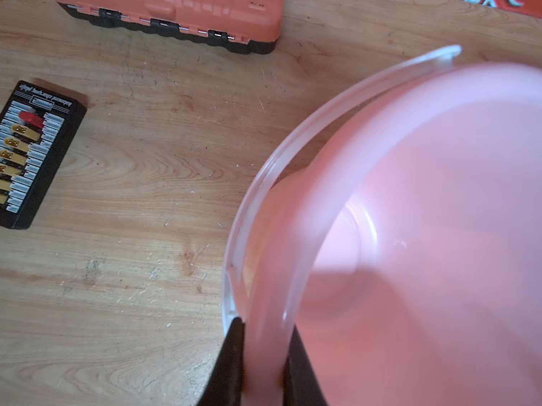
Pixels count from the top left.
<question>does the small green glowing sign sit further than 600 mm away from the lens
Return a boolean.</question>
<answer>I don't see any small green glowing sign in this image.</answer>
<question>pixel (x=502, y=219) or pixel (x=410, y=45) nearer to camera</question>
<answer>Pixel (x=502, y=219) is closer to the camera.</answer>
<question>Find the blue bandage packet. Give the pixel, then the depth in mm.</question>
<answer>I don't see a blue bandage packet.</answer>
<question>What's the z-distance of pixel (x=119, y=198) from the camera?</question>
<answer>Close to 269 mm.</answer>
